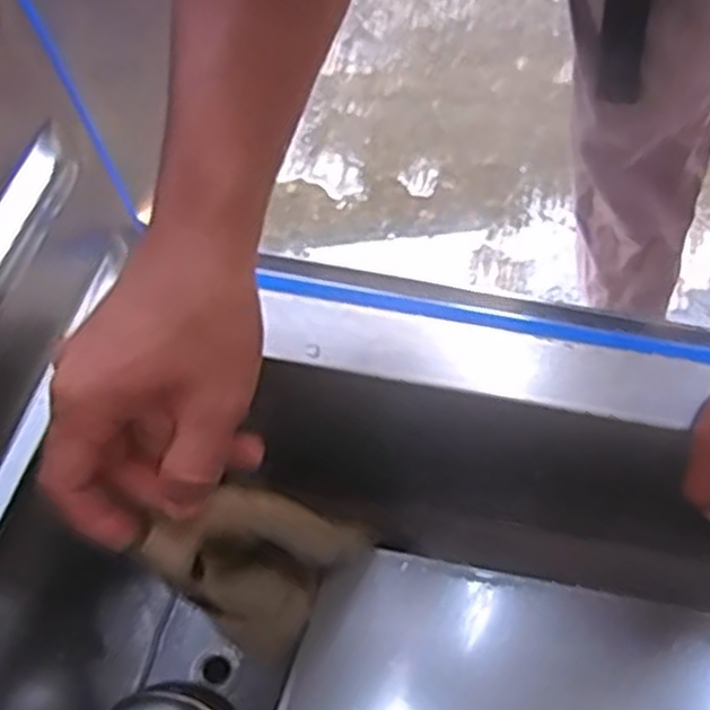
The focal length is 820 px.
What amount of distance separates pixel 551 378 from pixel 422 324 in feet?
0.296

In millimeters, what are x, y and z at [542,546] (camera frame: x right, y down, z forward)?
(161, 165, 672)

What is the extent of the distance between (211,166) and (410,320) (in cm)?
20.9

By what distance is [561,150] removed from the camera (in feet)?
4.187

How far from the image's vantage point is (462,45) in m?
1.428

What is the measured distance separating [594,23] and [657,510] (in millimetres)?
389

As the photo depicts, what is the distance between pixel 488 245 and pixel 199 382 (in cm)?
90.2

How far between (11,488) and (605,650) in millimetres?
376

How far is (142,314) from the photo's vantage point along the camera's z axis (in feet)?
1.171

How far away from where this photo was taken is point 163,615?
650 millimetres

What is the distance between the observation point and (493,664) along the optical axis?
531 mm

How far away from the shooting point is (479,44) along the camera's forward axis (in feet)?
4.676

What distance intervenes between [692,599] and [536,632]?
6.22 inches

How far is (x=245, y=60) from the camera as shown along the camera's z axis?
36.6 centimetres

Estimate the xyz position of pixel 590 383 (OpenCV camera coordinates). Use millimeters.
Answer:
(147, 18, 494)

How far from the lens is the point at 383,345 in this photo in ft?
1.733

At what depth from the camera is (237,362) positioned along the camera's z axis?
0.358 metres

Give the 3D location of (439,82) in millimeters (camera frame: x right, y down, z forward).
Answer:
(148, -434, 1390)
